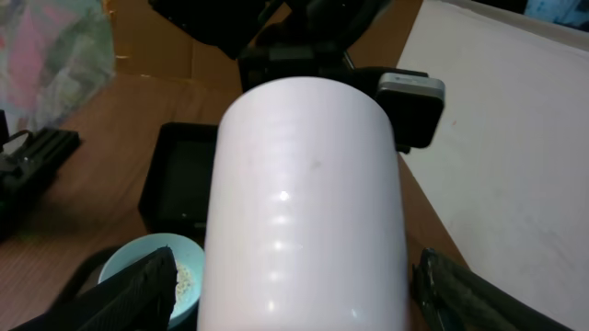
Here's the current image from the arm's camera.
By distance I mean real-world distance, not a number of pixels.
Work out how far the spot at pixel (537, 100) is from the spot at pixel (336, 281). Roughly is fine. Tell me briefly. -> Just about 54 centimetres.
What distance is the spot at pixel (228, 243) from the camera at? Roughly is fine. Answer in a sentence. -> It's about 8 centimetres away.
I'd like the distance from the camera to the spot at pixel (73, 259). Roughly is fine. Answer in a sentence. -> The spot at pixel (73, 259) sits about 39 centimetres away.
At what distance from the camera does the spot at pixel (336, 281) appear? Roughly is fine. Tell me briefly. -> Somewhere near 7 centimetres.
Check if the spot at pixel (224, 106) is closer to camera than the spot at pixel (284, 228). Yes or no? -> no
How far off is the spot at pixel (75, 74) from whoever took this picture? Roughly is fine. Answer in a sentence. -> It's about 89 centimetres away.
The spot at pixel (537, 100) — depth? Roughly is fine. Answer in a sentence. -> It's about 45 centimetres away.
